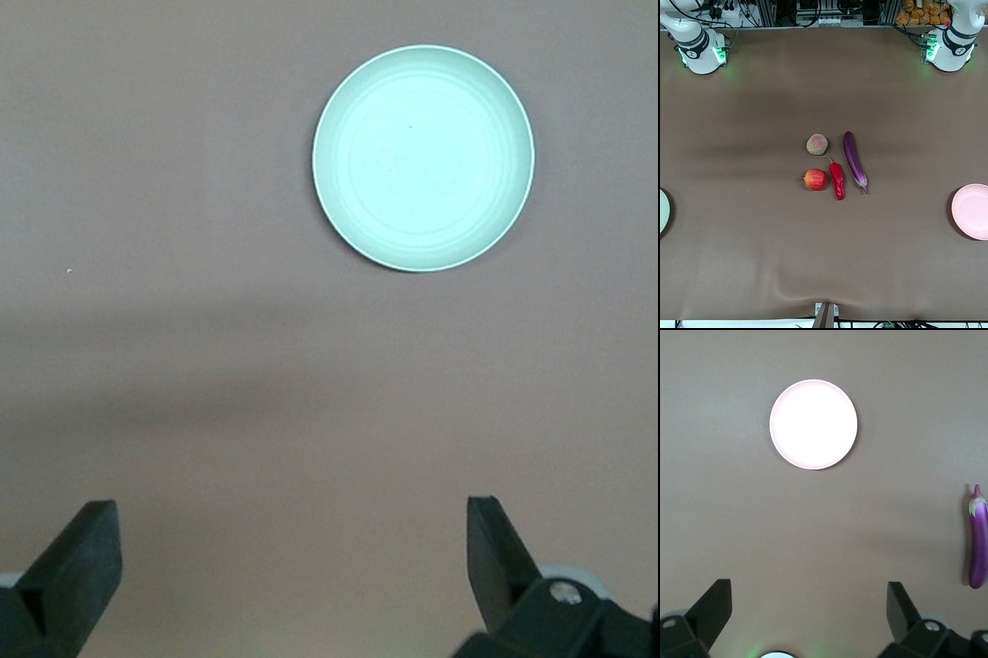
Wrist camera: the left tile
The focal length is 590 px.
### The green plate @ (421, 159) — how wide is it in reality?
23.1cm

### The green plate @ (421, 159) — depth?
61.6cm

